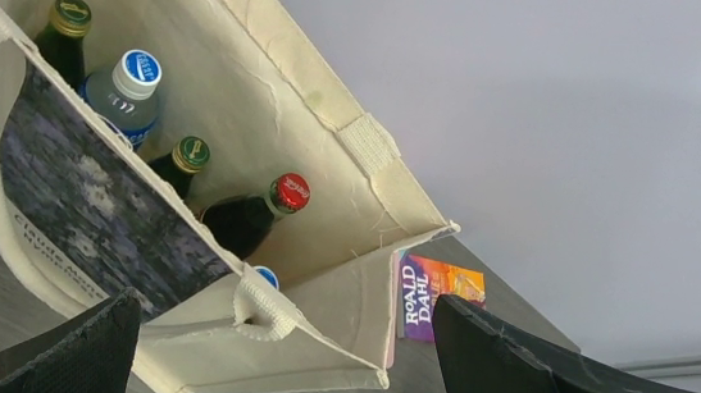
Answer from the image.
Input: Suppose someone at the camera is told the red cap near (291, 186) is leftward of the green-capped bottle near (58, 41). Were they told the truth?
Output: No.
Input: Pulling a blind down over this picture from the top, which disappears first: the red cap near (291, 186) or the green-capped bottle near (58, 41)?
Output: The green-capped bottle.
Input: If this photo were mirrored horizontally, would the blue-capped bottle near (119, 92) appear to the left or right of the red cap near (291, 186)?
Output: Right.
